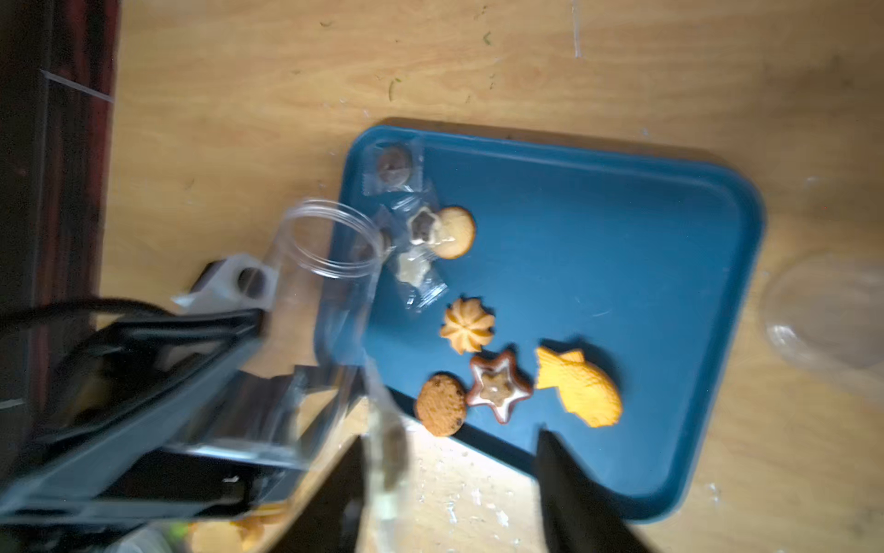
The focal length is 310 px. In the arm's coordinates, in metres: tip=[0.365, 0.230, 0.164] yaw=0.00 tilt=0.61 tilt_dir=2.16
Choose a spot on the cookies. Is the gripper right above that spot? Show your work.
Cookies: pixel (499, 385)
Spot straight below the gripper: (521, 352)
Error right in the image ≈ -0.012 m
Error up in the image ≈ -0.020 m
Image right, in the arm's axes = (cos(yaw), sin(yaw)) = (cos(0.00), sin(0.00)) = (1.000, 0.000)
Image up, in the arm's axes = (-sin(yaw), cos(yaw)) = (0.000, 1.000)
Move = error right × image right + error up × image up = -0.012 × (1.000, 0.000) + (-0.020) × (0.000, 1.000) = (-0.012, -0.020) m
New position = tip + move = (0.365, 0.230) + (-0.012, -0.020) = (0.353, 0.210) m
Length of the move = √((-0.012)² + (-0.020)²) = 0.023 m
Lined up (within 0.02 m)? 0.023 ≥ 0.02, so no
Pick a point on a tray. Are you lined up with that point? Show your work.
Tray: pixel (622, 215)
Spot straight below the gripper: (521, 352)
Error right in the image ≈ 0.069 m
Error up in the image ≈ 0.093 m
Image right, in the arm's axes = (cos(yaw), sin(yaw)) = (cos(0.00), sin(0.00)) = (1.000, 0.000)
Image up, in the arm's axes = (-sin(yaw), cos(yaw)) = (0.000, 1.000)
Move = error right × image right + error up × image up = 0.069 × (1.000, 0.000) + 0.093 × (0.000, 1.000) = (0.069, 0.093) m
New position = tip + move = (0.365, 0.230) + (0.069, 0.093) = (0.434, 0.323) m
Length of the move = √(0.069² + 0.093²) = 0.116 m
Lined up (within 0.02 m)? 0.116 ≥ 0.02, so no
